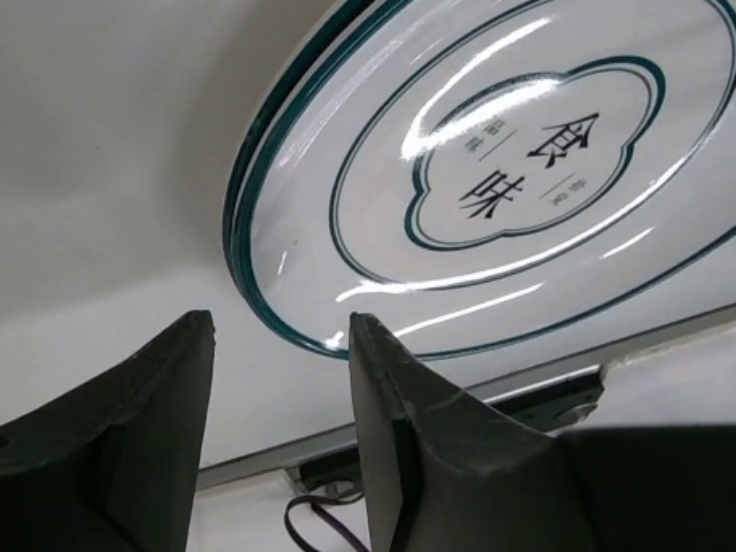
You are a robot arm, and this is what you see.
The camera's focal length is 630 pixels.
**Question:** what sideways move puts the gripper in line with the white plate at (507, 150) (inches)?
**Answer:** Estimate: 2.5 inches right.

**Question:** how far forward must the claw go to be level with the white plate at (507, 150)
(Unit: inches)
**Answer:** Approximately 1.9 inches.

